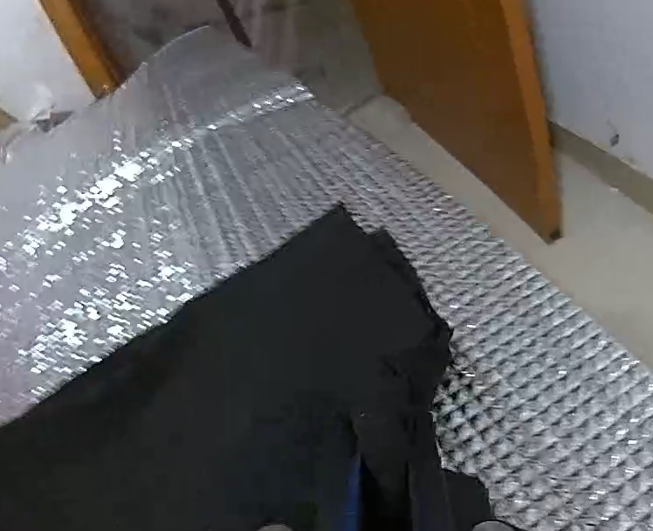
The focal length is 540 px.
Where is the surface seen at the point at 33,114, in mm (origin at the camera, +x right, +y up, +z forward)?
(-836, 428, 1324)

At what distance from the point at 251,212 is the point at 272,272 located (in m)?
0.053

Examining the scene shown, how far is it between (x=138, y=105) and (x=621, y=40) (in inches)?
35.14

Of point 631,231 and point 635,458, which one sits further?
point 631,231

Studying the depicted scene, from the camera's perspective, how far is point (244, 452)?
155 mm

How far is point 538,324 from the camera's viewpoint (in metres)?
0.152

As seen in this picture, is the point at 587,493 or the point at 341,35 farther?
the point at 341,35

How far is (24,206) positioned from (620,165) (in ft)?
3.756

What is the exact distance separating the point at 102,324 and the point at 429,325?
0.162 metres

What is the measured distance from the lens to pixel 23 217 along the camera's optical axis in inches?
16.31

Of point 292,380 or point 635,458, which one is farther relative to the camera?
point 292,380

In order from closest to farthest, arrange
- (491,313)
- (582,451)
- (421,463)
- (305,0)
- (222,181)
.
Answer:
1. (421,463)
2. (582,451)
3. (491,313)
4. (222,181)
5. (305,0)

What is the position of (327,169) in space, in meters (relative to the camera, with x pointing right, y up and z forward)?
(0.000, 0.046, 0.259)

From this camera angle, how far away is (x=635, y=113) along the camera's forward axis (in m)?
0.951

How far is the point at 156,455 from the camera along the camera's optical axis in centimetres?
16.9

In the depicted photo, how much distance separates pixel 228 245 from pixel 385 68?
5.345ft

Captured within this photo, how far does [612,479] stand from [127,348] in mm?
190

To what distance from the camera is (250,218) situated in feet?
0.827

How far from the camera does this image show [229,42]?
530 millimetres

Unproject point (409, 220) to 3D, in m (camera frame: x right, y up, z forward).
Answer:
(0.032, 0.018, 0.208)

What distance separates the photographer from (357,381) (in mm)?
155

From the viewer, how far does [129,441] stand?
0.178m

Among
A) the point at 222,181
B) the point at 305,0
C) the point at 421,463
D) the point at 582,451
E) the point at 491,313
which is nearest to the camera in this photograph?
the point at 421,463
